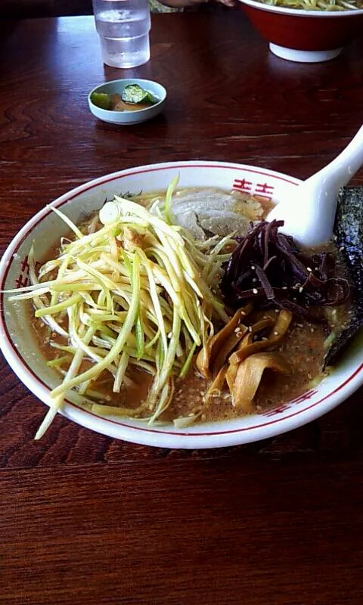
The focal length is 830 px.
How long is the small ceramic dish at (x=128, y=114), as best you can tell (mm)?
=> 79 millimeters
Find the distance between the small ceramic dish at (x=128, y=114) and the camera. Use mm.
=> 829 millimeters
